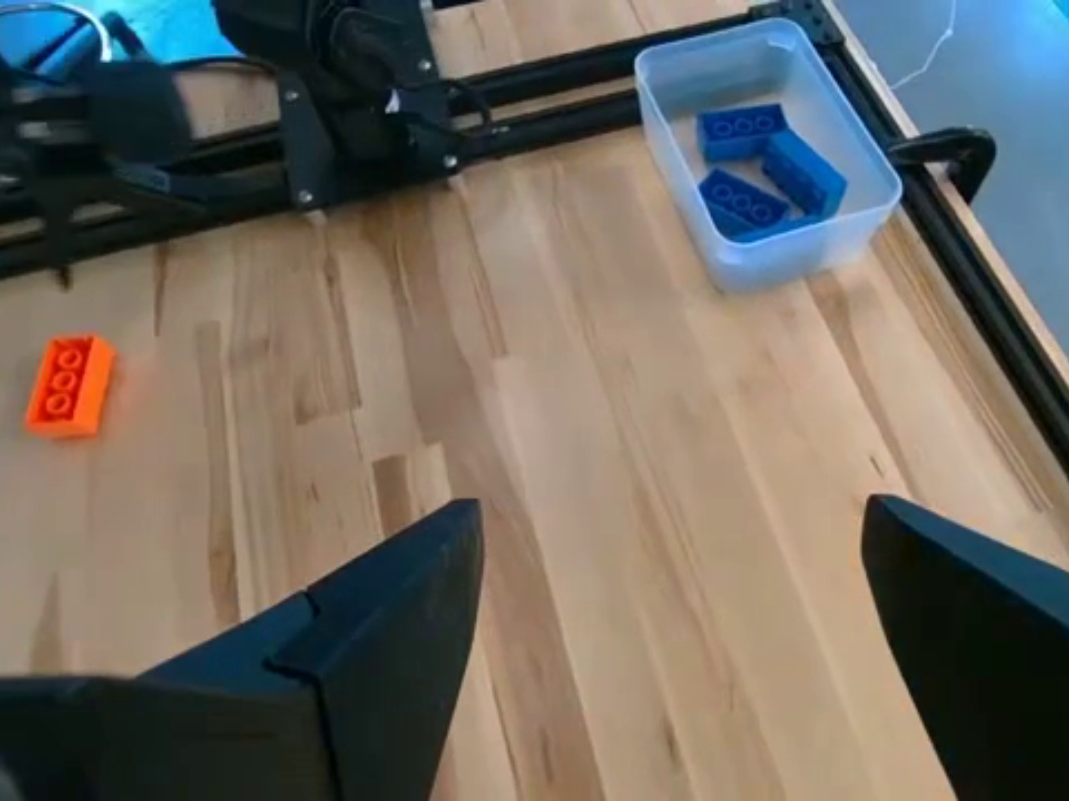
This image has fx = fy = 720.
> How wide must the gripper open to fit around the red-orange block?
I'd say 0.043 m.
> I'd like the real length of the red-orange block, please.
About 0.069 m, I think.
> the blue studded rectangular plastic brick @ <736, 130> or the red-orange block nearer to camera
It looks like the red-orange block is nearer.
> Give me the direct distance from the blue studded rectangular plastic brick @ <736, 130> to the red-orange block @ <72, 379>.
Roughly 0.487 m in a straight line.
